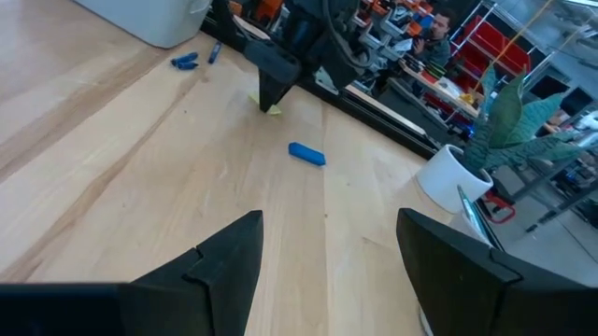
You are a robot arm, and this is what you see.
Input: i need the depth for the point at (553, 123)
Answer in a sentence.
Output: From the viewpoint of this photo, the point at (553, 123) is 3295 mm away.
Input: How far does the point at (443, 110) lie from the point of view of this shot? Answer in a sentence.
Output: The z-distance from the camera to the point at (443, 110) is 2259 mm.
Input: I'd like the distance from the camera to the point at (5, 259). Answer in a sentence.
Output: The point at (5, 259) has a depth from the camera of 156 mm.
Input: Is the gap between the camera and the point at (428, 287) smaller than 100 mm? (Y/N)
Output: Y
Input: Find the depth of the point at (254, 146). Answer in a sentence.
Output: The point at (254, 146) appears at a camera distance of 344 mm.
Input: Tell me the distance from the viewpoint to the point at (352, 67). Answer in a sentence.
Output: The camera's distance to the point at (352, 67) comes out to 357 mm.
